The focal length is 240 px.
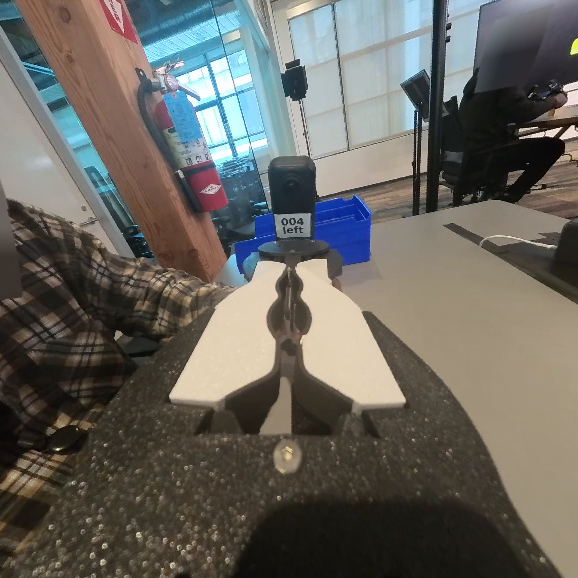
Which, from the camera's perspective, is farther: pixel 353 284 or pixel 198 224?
pixel 198 224

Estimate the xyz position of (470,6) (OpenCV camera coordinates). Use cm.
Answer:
(263.2, -411.1, 352.5)

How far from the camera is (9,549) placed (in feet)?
0.83

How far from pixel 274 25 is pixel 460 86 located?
310.0cm

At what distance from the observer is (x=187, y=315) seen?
41.4cm

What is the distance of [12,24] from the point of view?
231.6cm

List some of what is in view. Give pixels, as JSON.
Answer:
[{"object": "screw", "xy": [290, 305]}]

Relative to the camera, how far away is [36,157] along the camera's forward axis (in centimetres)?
162.4

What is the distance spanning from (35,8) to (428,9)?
5375mm

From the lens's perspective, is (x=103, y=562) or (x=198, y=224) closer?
(x=103, y=562)

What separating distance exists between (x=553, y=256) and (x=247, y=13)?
3.90m

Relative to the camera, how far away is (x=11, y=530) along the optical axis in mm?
259

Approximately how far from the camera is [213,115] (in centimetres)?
414.1

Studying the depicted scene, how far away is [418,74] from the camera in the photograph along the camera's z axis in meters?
1.44

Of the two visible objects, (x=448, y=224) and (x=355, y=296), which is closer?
(x=355, y=296)

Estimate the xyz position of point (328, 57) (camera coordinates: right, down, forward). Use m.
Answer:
(0.651, -3.768, 3.955)

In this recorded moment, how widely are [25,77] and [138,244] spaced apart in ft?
6.57

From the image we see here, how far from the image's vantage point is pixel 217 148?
14.263ft
